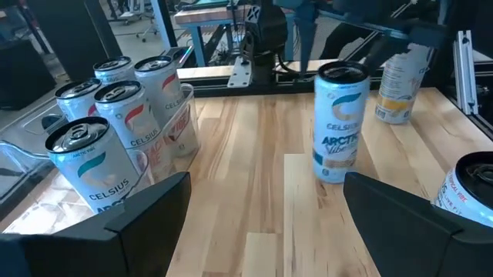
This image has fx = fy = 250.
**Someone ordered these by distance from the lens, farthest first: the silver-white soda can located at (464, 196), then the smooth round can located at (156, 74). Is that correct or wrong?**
wrong

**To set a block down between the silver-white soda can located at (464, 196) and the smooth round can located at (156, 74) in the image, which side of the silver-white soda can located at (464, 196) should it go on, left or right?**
left

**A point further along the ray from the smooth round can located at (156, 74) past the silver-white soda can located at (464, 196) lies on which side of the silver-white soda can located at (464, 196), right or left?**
right

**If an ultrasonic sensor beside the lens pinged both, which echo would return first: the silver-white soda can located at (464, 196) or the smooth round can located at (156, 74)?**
the silver-white soda can

